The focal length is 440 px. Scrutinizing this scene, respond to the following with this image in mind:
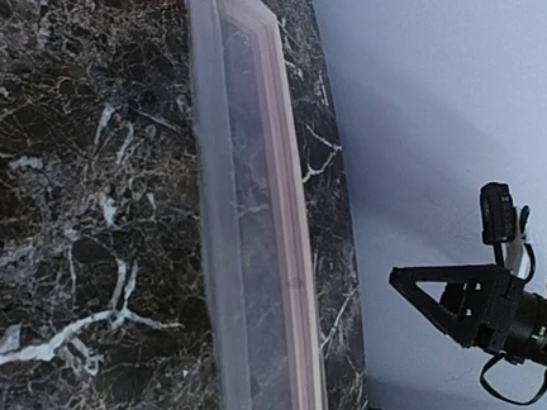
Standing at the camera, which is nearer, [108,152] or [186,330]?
[108,152]

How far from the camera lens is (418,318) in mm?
585

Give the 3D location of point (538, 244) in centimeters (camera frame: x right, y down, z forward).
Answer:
(35.9, 5.1, 51.1)

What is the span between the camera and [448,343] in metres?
0.570

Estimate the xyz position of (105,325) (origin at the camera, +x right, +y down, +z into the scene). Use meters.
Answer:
(-0.073, 0.053, 0.176)

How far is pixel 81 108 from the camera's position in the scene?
0.177 meters

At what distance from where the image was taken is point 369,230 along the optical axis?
606mm

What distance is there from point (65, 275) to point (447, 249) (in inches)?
20.42

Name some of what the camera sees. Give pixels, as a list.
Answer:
- clear pane [213, 224]

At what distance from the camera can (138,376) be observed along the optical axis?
18.9cm

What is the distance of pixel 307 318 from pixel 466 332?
0.133 metres

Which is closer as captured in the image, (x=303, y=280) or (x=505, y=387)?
(x=303, y=280)

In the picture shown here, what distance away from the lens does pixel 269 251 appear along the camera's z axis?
1.071 ft

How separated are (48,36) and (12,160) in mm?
60

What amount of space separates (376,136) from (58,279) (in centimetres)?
50.5

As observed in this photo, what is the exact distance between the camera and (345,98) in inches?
23.60

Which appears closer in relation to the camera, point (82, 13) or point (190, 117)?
point (82, 13)

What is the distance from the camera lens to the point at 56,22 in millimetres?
165
